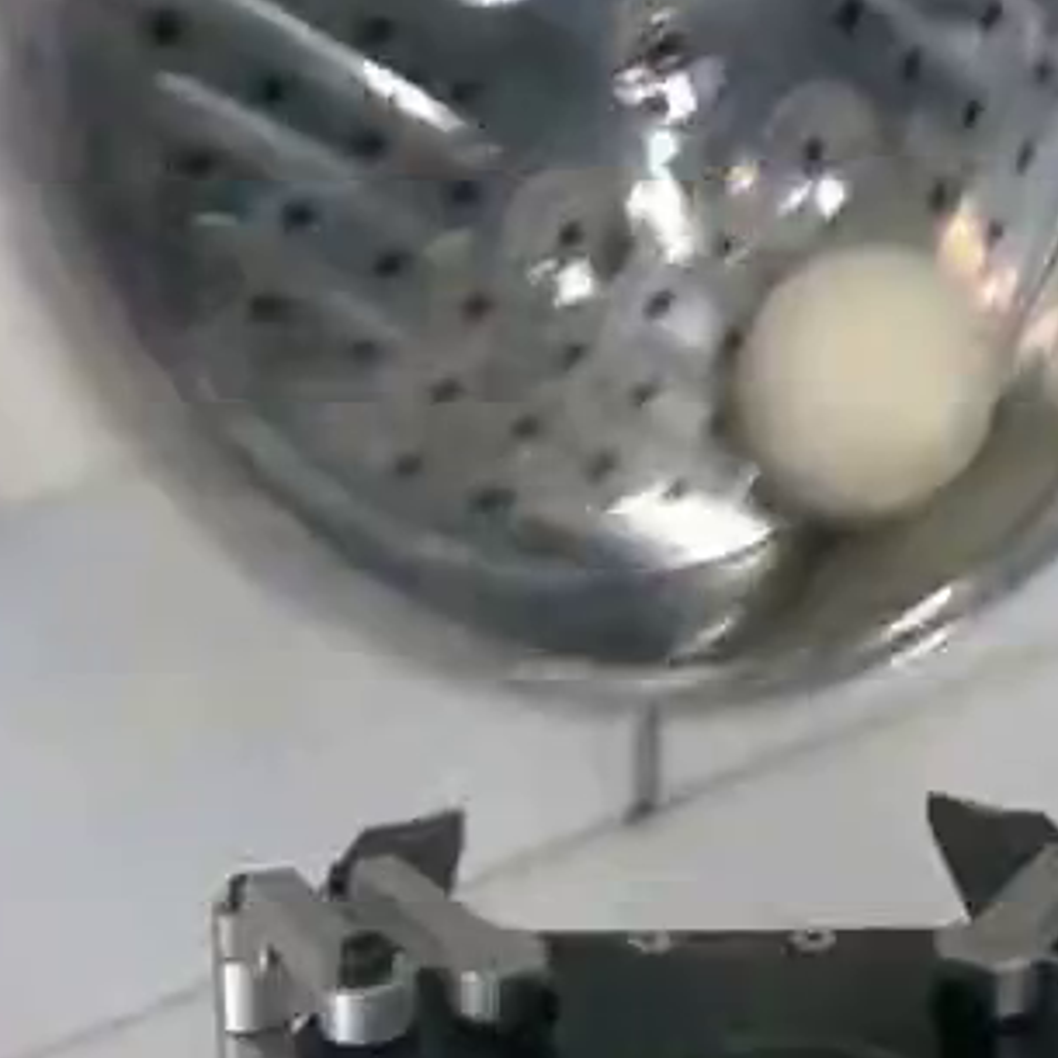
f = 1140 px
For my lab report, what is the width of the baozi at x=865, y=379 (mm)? roughly 70 mm
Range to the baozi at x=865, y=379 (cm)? roughly 29.6 cm
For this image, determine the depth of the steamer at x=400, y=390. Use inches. roughly 11.4 in
